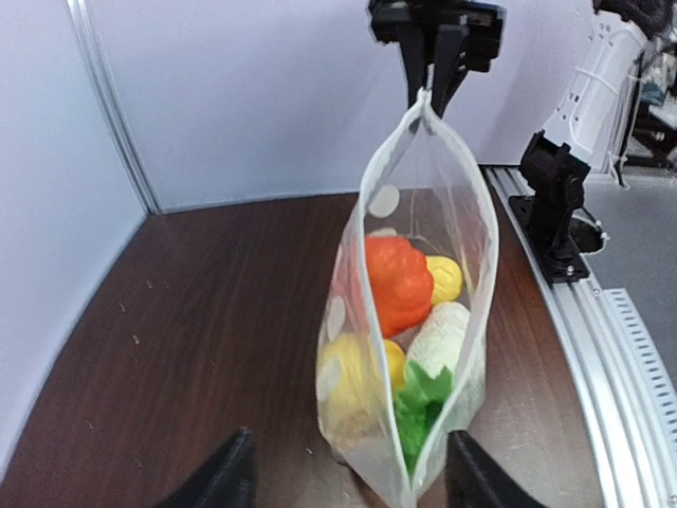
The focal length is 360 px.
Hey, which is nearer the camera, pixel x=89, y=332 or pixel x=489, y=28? pixel x=489, y=28
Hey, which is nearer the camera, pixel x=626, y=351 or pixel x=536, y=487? pixel x=536, y=487
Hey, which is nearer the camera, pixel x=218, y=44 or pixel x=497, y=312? pixel x=497, y=312
